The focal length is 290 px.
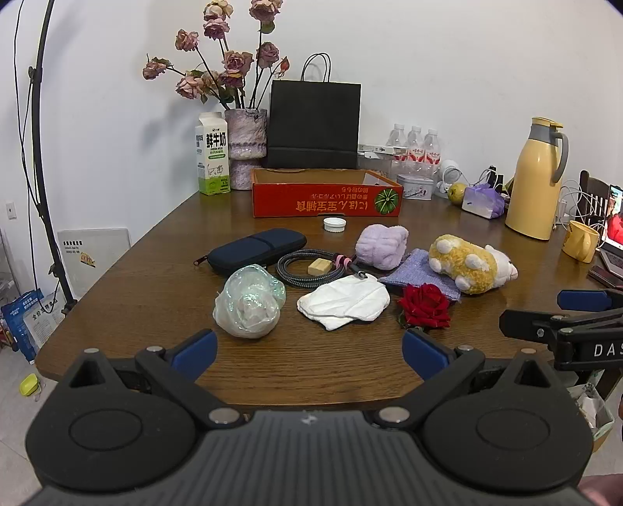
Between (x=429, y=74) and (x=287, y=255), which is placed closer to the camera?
(x=287, y=255)

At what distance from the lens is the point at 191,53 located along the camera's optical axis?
709 millimetres

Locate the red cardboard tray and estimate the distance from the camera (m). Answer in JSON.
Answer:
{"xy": [327, 201], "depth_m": 0.590}

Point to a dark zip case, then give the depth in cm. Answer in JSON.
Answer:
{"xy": [256, 249], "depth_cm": 37.5}

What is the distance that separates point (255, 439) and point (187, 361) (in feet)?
0.230

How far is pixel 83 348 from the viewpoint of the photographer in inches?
8.52

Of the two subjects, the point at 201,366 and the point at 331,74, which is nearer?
the point at 201,366

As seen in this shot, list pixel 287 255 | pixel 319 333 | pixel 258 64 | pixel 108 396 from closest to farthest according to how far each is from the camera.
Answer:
pixel 108 396, pixel 319 333, pixel 287 255, pixel 258 64

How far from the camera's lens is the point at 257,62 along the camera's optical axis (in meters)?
0.611

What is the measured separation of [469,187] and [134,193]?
111.2cm

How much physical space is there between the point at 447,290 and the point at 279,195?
0.365 meters

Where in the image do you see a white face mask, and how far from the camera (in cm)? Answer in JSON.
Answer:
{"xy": [345, 301], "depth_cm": 30.4}

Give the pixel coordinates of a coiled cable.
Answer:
(308, 269)

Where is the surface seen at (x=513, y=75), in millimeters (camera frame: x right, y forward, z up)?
(786, 742, 714)

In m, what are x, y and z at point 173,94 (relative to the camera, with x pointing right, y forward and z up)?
(-0.452, 0.767, 0.545)

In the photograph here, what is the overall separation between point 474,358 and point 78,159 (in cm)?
127.9

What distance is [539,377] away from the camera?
0.220ft

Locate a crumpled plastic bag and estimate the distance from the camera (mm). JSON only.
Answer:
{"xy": [250, 301], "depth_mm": 234}

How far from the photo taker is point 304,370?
0.230 metres

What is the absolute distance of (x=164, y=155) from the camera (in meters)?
0.856

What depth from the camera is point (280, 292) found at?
0.257 m

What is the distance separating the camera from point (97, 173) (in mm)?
852

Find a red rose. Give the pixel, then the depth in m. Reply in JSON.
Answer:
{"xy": [424, 306], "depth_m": 0.274}
